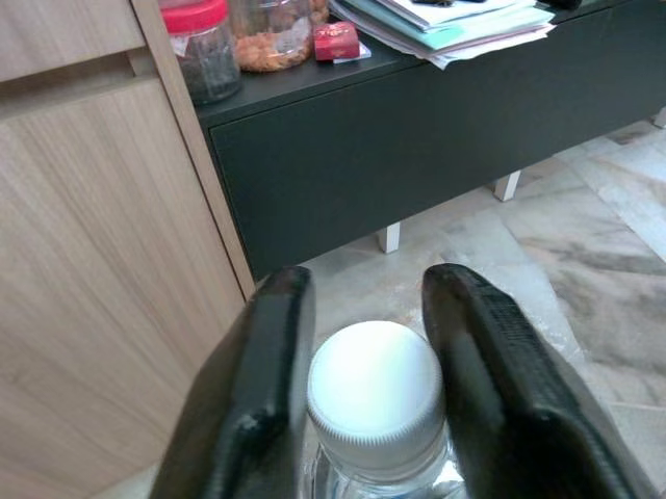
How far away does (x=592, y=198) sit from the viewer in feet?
3.980

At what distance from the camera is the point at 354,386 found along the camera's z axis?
8.4 centimetres

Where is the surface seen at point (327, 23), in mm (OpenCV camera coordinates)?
(-8, -393, 726)

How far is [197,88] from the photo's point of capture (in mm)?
542

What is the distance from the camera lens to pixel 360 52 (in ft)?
2.094

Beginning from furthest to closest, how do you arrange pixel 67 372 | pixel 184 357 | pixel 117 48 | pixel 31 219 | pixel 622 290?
pixel 622 290 → pixel 184 357 → pixel 67 372 → pixel 31 219 → pixel 117 48

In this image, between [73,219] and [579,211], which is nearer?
[73,219]

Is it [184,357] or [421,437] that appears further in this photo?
[184,357]

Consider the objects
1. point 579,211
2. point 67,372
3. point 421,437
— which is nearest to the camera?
point 421,437

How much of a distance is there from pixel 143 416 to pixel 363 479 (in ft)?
1.987

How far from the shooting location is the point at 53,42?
10.84 inches

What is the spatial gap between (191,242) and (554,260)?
3.133ft

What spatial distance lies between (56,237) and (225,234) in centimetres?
15.3

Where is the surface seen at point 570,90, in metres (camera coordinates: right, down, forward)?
(0.487, -0.324, 0.849)

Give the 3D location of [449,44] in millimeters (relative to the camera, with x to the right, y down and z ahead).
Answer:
(168, -296, 600)

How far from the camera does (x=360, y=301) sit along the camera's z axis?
3.302ft

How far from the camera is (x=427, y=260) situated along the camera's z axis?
1085 millimetres

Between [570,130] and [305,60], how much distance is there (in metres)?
0.658

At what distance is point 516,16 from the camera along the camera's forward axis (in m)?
0.643

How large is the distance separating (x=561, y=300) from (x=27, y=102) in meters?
1.052

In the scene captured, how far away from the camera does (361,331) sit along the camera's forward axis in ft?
0.311

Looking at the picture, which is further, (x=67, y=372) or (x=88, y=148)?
(x=67, y=372)
